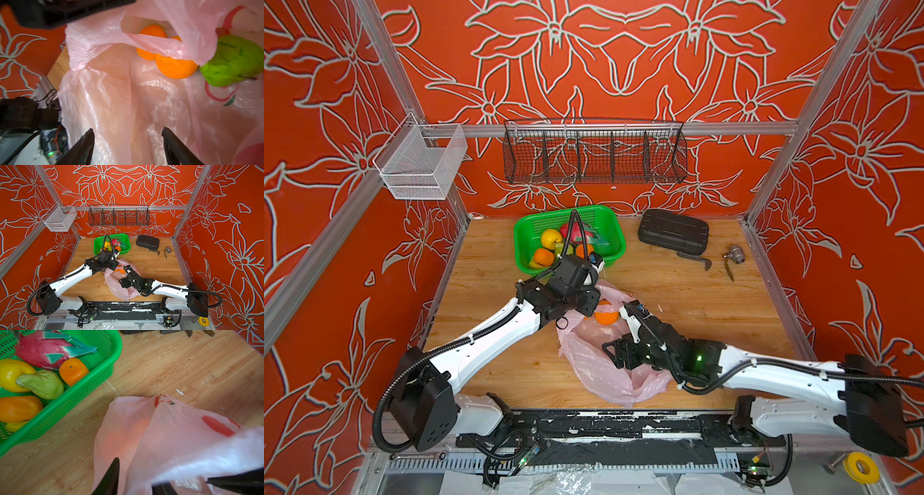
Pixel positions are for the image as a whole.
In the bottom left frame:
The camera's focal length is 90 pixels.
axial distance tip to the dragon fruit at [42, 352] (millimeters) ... 207
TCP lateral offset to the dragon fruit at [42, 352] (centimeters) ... left by 22.6
